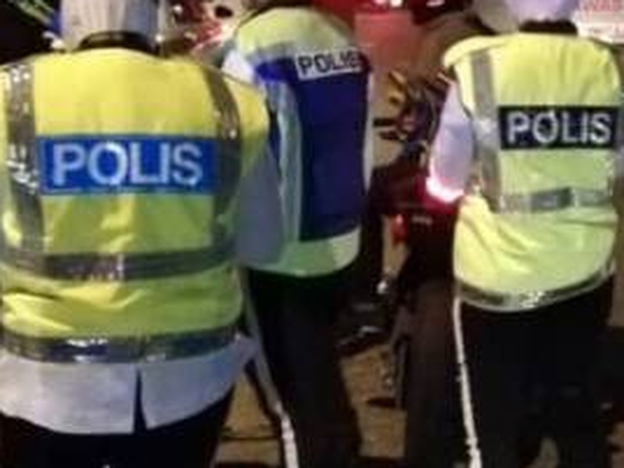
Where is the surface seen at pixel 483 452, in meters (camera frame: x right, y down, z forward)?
(0.46, 0.58, 5.18)

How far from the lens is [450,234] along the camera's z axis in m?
6.04

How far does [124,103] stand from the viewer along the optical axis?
399 centimetres

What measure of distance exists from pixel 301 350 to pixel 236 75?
783mm

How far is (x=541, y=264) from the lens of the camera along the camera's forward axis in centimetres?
504

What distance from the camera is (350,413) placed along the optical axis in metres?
5.57

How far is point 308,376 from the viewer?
17.8 feet

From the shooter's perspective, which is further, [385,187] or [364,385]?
[364,385]

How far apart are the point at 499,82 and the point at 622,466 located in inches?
92.6

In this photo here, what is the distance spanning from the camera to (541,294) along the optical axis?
16.6ft

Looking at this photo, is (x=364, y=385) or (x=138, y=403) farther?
(x=364, y=385)

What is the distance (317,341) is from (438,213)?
790 millimetres

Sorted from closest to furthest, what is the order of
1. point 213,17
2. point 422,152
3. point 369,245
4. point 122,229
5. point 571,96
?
point 122,229
point 571,96
point 422,152
point 369,245
point 213,17

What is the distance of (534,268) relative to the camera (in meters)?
5.04

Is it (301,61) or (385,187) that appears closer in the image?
(301,61)

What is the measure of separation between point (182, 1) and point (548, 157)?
11.2 metres

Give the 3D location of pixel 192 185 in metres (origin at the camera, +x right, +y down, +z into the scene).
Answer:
(-0.25, -0.10, 4.09)

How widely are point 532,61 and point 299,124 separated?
70cm

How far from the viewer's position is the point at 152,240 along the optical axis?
409 centimetres

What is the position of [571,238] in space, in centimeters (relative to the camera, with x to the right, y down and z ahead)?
(68, 1, 506)

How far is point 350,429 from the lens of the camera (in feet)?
18.2

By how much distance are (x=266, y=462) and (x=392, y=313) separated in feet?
2.39

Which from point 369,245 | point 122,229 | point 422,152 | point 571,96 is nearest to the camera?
point 122,229
